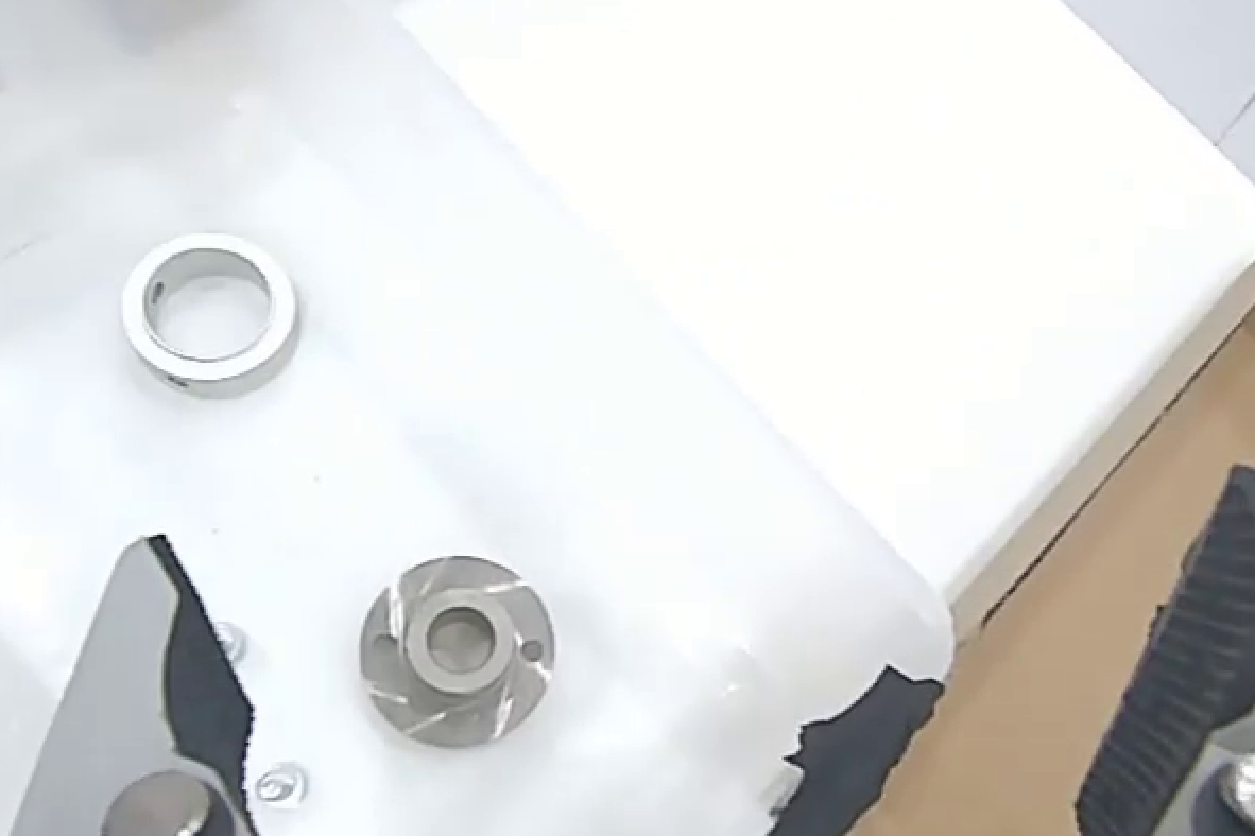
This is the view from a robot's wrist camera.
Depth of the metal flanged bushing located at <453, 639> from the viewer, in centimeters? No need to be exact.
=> 30cm.
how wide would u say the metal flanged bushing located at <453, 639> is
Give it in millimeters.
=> 55mm.
